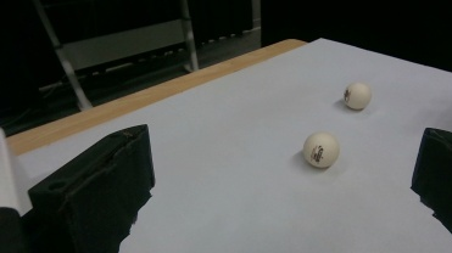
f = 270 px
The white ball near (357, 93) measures 3.7 centimetres across.
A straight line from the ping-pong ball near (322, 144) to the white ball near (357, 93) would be 13.9 centimetres long.
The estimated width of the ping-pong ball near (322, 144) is 3.8 centimetres.
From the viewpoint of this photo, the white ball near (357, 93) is 37.8 centimetres away.
